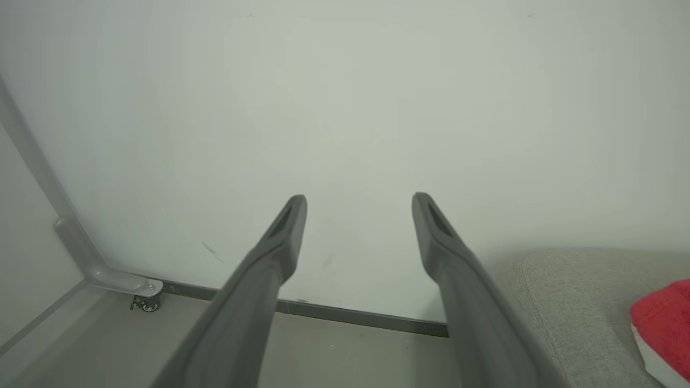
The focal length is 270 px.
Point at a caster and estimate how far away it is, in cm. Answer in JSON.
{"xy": [147, 303], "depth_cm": 62.4}
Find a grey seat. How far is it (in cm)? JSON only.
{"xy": [573, 289], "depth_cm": 28.6}
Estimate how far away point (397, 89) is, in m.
0.338
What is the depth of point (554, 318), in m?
0.269
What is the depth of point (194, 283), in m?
0.656
